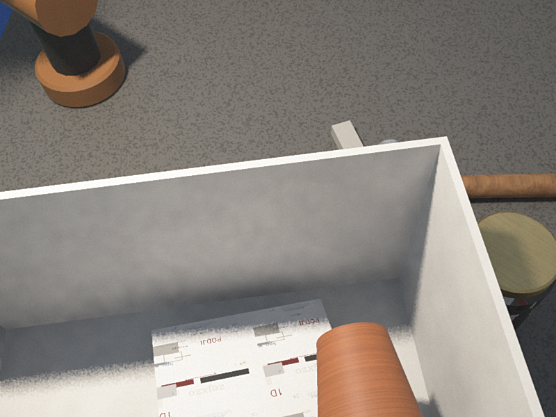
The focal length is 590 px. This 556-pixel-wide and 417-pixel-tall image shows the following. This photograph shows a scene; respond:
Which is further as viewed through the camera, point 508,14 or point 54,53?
point 508,14

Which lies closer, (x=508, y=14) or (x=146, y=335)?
(x=146, y=335)

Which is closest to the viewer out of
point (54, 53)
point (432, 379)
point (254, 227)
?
point (254, 227)

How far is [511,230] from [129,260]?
0.32 meters

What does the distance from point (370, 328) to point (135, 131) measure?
0.40 m

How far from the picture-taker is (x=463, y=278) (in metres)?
0.38

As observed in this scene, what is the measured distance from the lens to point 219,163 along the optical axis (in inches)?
26.29

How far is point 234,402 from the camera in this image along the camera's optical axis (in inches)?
18.50

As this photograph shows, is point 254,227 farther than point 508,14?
No

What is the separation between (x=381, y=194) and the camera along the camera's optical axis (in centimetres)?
44.4

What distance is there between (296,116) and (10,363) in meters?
0.40

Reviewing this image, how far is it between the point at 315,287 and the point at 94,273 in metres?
0.21

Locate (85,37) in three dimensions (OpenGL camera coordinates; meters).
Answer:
(-0.222, 0.197, -0.672)

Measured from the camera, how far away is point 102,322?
0.57 metres

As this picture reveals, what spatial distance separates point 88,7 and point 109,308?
12.88 inches

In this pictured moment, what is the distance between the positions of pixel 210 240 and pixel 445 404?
230mm

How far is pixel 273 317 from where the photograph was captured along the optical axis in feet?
1.75

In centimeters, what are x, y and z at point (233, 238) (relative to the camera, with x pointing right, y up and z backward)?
(-3.6, -2.4, -47.3)

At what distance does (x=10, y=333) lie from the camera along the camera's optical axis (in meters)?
0.57

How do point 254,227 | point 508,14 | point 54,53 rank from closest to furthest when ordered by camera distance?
1. point 254,227
2. point 54,53
3. point 508,14

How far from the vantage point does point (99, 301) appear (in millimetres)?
544

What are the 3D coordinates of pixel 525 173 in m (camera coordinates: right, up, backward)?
(0.272, 0.039, -0.643)

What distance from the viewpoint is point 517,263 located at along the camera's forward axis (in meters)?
0.47
